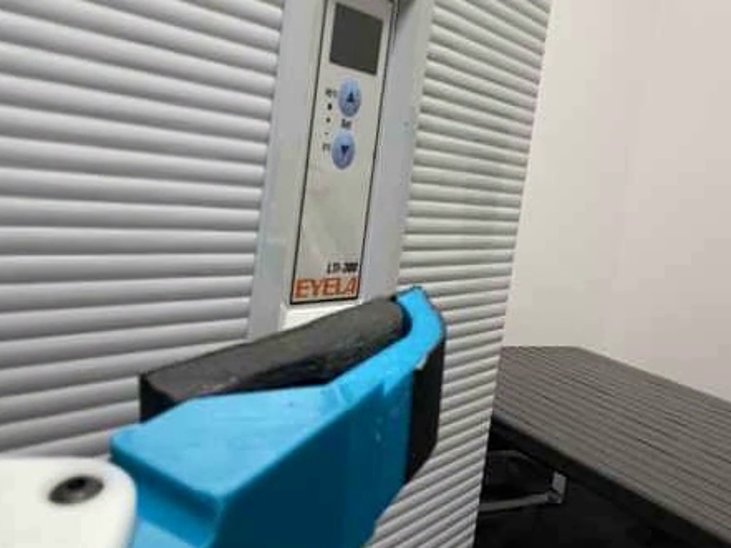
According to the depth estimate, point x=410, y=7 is 0.287 metres from the camera.
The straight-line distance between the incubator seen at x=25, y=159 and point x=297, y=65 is 0.099 metres.
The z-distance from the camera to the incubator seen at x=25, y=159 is 0.177 metres.
